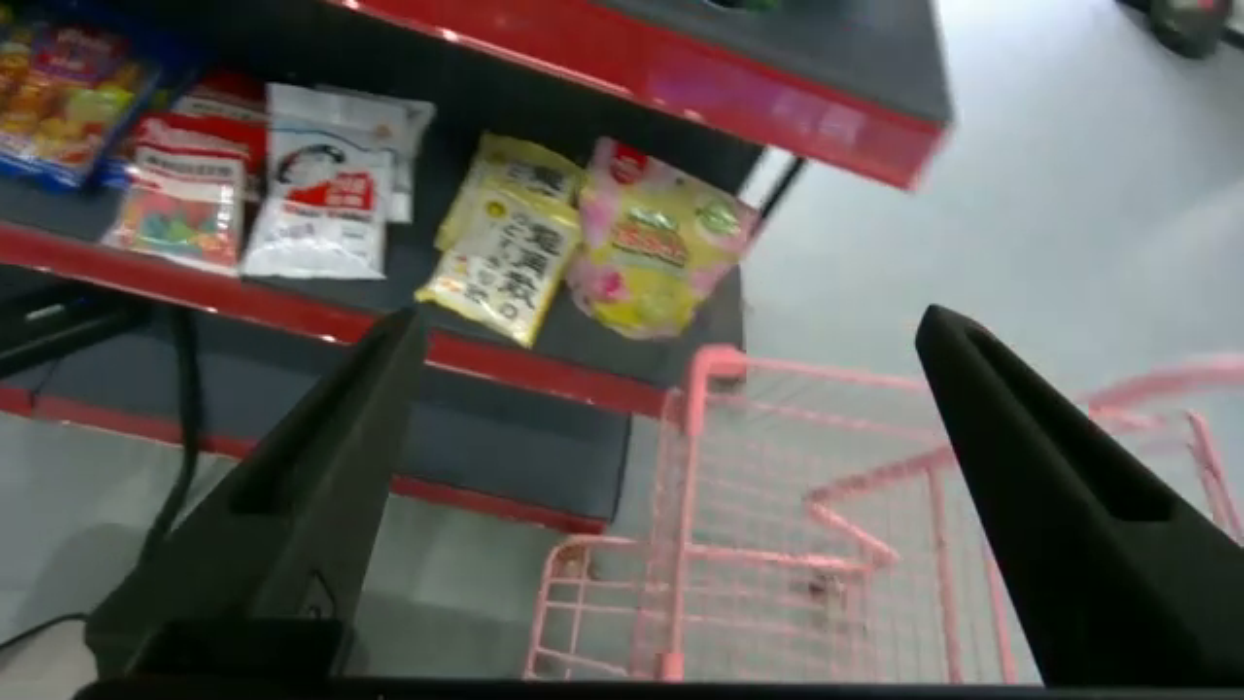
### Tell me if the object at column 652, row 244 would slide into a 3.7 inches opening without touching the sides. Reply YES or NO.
NO

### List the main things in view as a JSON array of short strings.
["shelving unit", "snack packets", "shopping cart", "gripper fingers", "black cable", "floor"]

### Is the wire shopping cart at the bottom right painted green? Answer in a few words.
No, it's pink.

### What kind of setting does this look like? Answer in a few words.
A store-like space with snack shelves

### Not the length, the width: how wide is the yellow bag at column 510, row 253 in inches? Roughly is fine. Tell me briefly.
Just about 5 inches.

